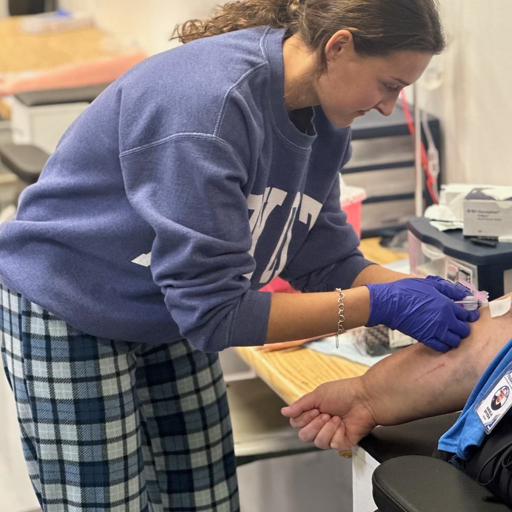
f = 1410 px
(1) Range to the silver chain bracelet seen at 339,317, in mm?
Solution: The camera is 1593 mm from the silver chain bracelet seen at 339,317.
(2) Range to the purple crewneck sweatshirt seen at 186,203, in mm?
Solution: The camera is 1472 mm from the purple crewneck sweatshirt seen at 186,203.
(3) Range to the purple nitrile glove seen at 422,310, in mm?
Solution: The camera is 1635 mm from the purple nitrile glove seen at 422,310.
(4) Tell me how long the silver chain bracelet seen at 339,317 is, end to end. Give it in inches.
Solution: 3 in end to end.
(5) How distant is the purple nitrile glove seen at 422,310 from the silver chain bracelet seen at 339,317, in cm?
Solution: I get 10 cm.
